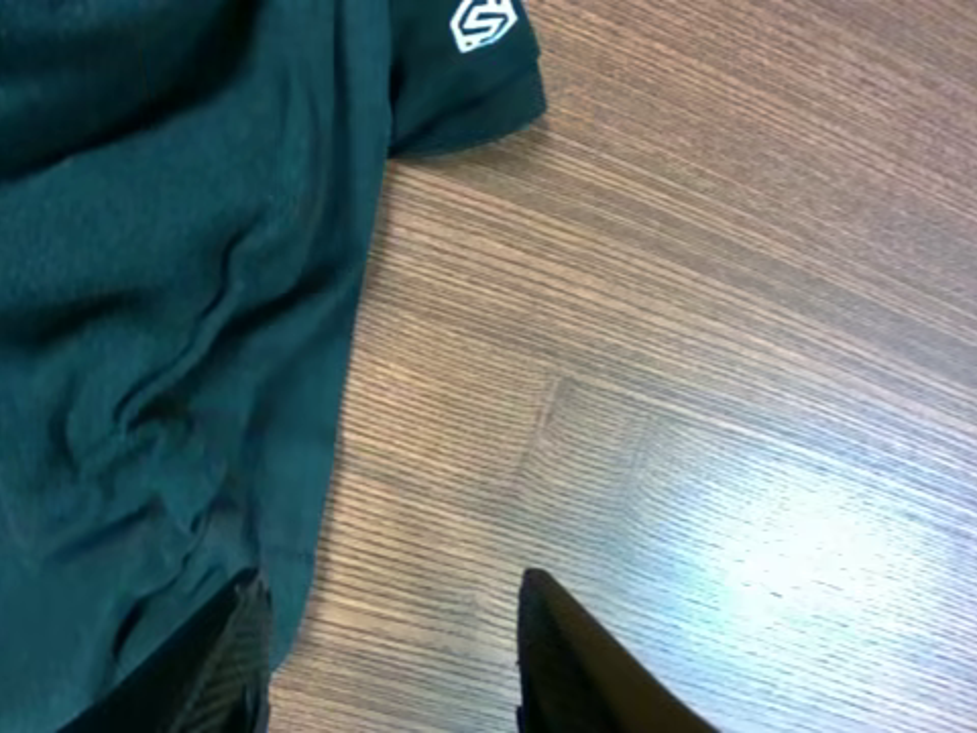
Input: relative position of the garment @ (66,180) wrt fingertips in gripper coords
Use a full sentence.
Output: The end effector reaches the garment @ (66,180) with its fingertips after moving 6.4 cm to the left, 4.9 cm up and 5.9 cm forward.
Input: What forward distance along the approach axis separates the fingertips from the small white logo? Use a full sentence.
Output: The gripper's remaining advance to be level with the small white logo is 13.3 cm.
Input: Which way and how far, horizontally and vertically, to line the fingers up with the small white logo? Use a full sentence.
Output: To point right at the small white logo, I need to shift 2.5 cm to the right and 7.6 cm up.
